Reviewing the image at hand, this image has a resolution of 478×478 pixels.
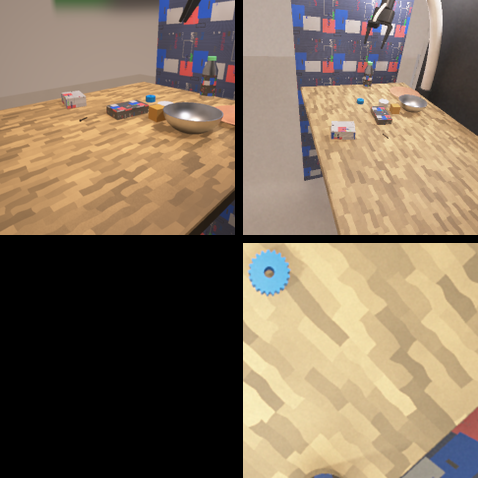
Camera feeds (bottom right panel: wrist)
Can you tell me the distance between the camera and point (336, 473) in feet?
1.219

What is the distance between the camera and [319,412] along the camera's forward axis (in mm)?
369

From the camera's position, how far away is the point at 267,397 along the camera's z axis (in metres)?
0.355

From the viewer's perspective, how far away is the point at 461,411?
0.405 metres

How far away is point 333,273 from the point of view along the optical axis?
362 millimetres

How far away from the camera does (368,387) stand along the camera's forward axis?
1.244 ft

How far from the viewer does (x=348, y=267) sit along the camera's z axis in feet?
1.197
